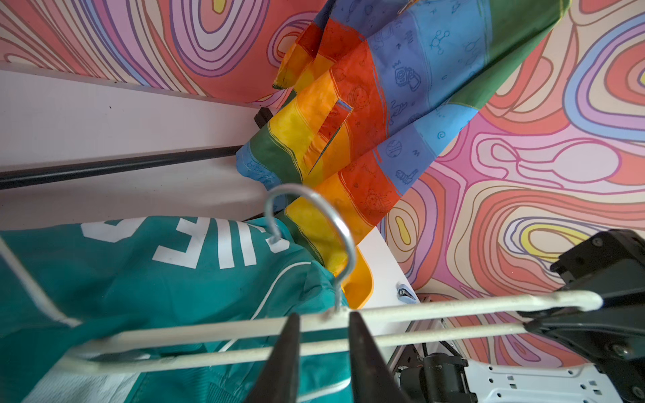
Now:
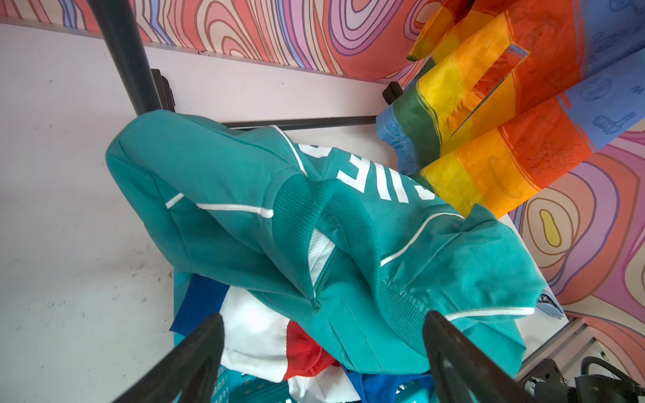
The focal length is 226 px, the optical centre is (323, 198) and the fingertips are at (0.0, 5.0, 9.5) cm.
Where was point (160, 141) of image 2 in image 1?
out of view
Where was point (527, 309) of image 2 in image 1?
[343, 383]
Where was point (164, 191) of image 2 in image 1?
out of view
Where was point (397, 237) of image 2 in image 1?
[241, 309]
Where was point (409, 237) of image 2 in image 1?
[255, 306]
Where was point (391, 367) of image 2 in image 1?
out of view
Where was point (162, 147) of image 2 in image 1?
out of view
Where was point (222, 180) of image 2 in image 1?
out of view
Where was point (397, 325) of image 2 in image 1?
out of view
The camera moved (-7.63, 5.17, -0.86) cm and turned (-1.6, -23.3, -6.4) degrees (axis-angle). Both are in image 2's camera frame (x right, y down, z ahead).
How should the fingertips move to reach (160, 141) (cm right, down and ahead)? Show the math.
Match in image 1: out of view, so can't triangulate
Estimated depth ≈ 13.7 cm
Right of the camera ≈ -10.0 cm
Down from the camera ≈ -3.3 cm
Offset = (right, down, depth) − fingertips = (-10.0, -3.3, 13.7) − (0.0, 5.0, 9.5) = (-10.0, -8.3, 4.2) cm
Between the fingers? no
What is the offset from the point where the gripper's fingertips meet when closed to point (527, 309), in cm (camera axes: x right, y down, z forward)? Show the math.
Match in image 1: (343, 383)
Lens distortion: small
Corrected for the turn = (343, 383) rotated by (1.6, 23.3, 6.4) degrees = (419, 398)
Parallax in x = 419 − 527 = -108 px
Pixels from centre = 419 − 323 = 96 px
Depth = (focal length × move right − pixels from centre × move ahead) ÷ parallax = (226 × (-7.63) − 96 × (-0.86)) ÷ (-108) = (-1724.38 − (-82.56)) ÷ (-108) = -1641.82 ÷ (-108) = 15.2 cm
Right of the camera ≈ 13.7 cm
Down from the camera ≈ 7.0 cm
Offset = (right, down, depth) − fingertips = (13.7, 7.0, 15.2) − (0.0, 5.0, 9.5) = (13.7, 2.0, 5.7) cm
Between the fingers? no
